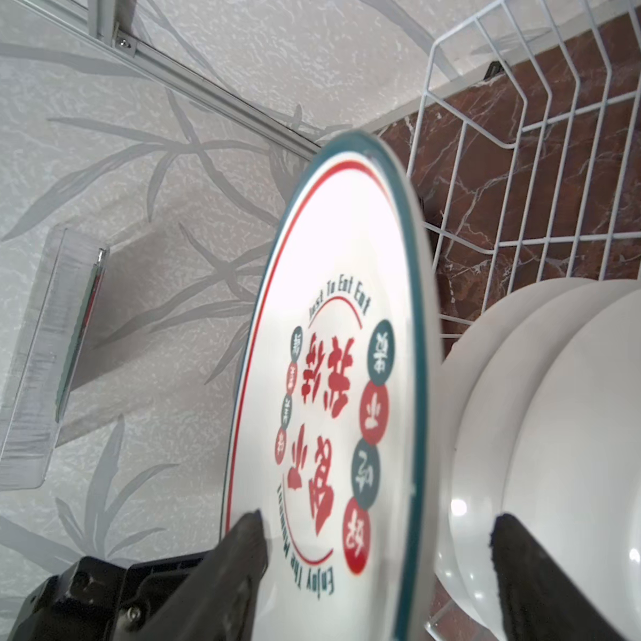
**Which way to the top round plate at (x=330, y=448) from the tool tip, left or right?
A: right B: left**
B

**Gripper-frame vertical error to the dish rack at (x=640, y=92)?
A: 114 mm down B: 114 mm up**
B

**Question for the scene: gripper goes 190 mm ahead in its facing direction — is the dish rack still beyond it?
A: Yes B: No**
A

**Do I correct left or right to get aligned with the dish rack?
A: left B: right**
B

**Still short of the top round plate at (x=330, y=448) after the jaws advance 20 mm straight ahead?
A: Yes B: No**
A

